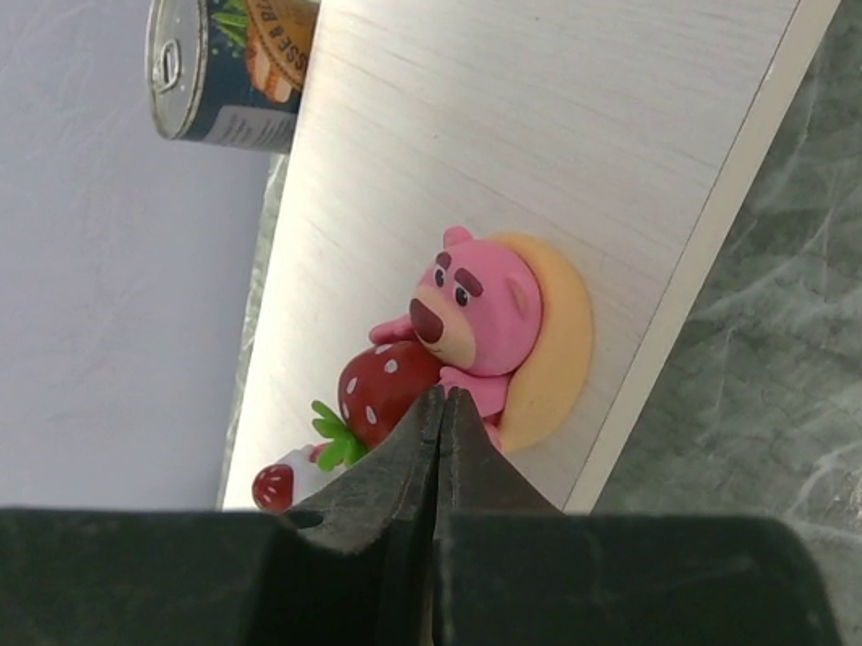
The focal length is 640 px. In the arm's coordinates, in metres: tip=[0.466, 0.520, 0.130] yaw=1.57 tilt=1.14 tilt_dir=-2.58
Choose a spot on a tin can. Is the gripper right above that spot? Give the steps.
Tin can: pixel (226, 36)
Spot straight below the gripper: (510, 397)
Offset right in the picture ≈ -0.141 m
Offset up in the picture ≈ 0.135 m
Picture right, in the arm's axes = (cos(yaw), sin(yaw)) = (cos(1.57), sin(1.57)) = (0.001, 1.000)
Picture up, in the arm's axes = (-sin(yaw), cos(yaw)) = (-1.000, 0.001)
Move = offset right * picture right + offset up * picture up = -0.141 * (0.001, 1.000) + 0.135 * (-1.000, 0.001) = (-0.135, -0.141) m
New position = tip + move = (0.466, 0.520) + (-0.135, -0.141) = (0.331, 0.379) m
Length of the move = sqrt((-0.135)^2 + (-0.141)^2) = 0.195 m
Lined up (within 0.02 m)? 0.195 >= 0.02, so no
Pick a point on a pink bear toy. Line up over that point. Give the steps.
Pink bear toy: pixel (476, 307)
Spot straight below the gripper: (510, 397)
Offset right in the picture ≈ 0.003 m
Offset up in the picture ≈ 0.022 m
Picture right, in the arm's axes = (cos(yaw), sin(yaw)) = (cos(1.57), sin(1.57)) = (0.001, 1.000)
Picture up, in the arm's axes = (-sin(yaw), cos(yaw)) = (-1.000, 0.001)
Move = offset right * picture right + offset up * picture up = 0.003 * (0.001, 1.000) + 0.022 * (-1.000, 0.001) = (-0.022, 0.003) m
New position = tip + move = (0.466, 0.520) + (-0.022, 0.003) = (0.444, 0.523) m
Length of the move = sqrt((-0.022)^2 + 0.003^2) = 0.022 m
Already lined up (within 0.02 m)? 0.022 >= 0.02, so no
